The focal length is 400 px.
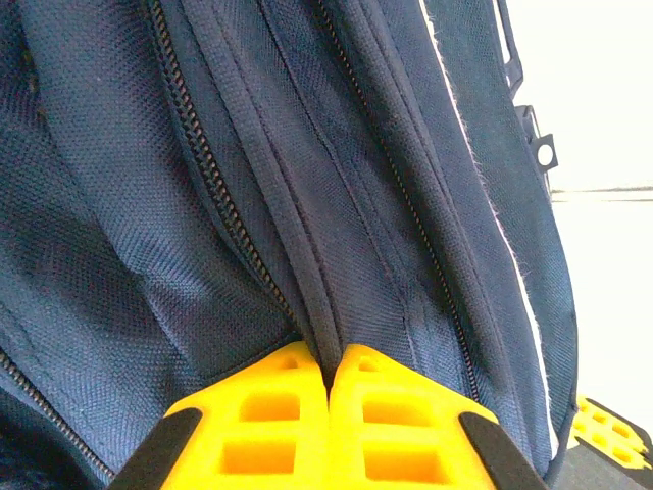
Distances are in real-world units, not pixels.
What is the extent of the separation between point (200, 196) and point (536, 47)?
521mm

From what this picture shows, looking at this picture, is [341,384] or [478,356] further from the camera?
[478,356]

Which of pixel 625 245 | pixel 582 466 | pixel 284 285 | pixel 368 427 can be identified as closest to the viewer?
pixel 368 427

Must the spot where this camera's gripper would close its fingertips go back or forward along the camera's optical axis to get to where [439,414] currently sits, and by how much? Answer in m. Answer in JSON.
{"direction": "back", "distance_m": 0.033}

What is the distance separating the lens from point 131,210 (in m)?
0.076

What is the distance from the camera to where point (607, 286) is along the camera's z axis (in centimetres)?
64.4

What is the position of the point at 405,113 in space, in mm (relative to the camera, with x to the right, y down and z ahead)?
(18, -29, 90)

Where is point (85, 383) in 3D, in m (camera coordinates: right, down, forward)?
(-0.052, 0.030, 0.085)

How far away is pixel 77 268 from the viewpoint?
0.083 meters

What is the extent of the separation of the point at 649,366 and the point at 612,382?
52 millimetres

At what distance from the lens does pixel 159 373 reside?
3.45 inches

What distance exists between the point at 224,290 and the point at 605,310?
731 mm

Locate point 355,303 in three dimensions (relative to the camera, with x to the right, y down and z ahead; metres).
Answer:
(0.007, 0.014, 0.091)

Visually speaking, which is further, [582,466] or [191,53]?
[582,466]

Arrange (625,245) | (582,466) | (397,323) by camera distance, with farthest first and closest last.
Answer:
(625,245), (582,466), (397,323)

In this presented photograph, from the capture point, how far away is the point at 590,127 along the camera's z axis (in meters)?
0.563

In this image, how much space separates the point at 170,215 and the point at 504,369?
0.312 ft

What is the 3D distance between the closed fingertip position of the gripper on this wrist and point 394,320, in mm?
20

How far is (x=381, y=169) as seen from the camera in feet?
0.322

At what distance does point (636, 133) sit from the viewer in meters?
0.546

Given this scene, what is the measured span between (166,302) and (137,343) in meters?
0.012

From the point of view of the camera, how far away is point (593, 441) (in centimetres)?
22.6

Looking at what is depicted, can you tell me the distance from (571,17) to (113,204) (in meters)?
0.508

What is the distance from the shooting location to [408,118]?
0.090 m

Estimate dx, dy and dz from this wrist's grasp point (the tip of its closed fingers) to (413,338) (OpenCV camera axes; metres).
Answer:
(0.022, -0.005, 0.010)

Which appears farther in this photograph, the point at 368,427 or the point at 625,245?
the point at 625,245

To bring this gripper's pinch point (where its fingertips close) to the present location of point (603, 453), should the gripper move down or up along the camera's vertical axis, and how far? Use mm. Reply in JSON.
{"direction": "down", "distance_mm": 87}
